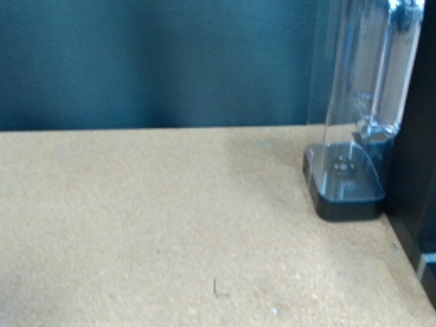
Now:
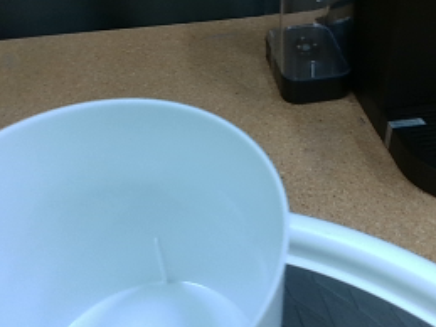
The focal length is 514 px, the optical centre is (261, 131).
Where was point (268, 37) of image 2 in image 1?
[307, 154]
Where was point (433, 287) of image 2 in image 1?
out of view
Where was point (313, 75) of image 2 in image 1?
[349, 196]
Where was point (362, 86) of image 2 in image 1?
[396, 212]
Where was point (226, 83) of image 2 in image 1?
[263, 193]
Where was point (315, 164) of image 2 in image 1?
[348, 290]
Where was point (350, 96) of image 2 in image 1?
[383, 219]
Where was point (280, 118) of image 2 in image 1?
[314, 236]
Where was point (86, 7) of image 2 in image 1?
[137, 107]
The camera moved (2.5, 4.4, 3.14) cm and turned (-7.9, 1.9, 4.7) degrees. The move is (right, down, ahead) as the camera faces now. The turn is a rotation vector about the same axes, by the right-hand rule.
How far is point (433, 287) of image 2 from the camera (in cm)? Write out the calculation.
Match in image 1: out of view, so can't triangulate
Depth by eye ≈ 16.5 cm
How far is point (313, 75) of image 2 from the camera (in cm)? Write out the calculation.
Match in image 1: (349, 196)
Lens distortion: small
Without the rotation = (349, 196) rotated by (7.9, -1.9, -4.7) degrees = (333, 118)
Shift in y = 118 − 75 = 43 px
Pixels from centre = 118 − 131 = -13 px
Depth = (focal length × move down − pixels from centre × move ahead) / shift = (514 × 4.4 − (-13) × 3.14) / 43 = (2261.6 − (-40.82)) / 43 = 2302.42 / 43 = 53.5 cm
